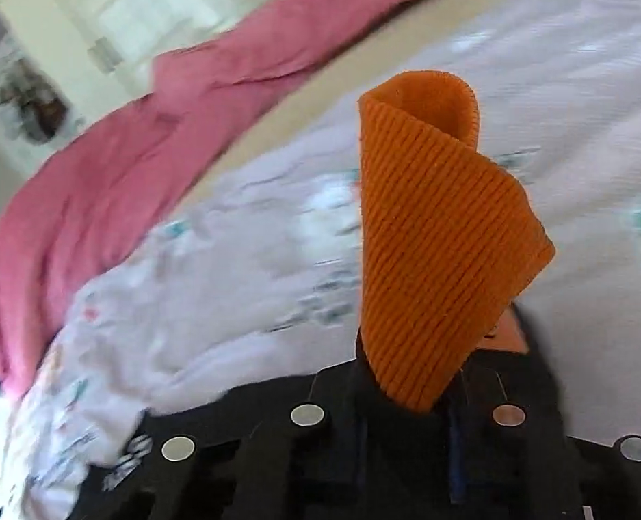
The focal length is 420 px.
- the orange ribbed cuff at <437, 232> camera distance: 8 centimeters.
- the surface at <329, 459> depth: 7 centimeters.
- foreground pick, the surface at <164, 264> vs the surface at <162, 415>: The surface at <162, 415>.
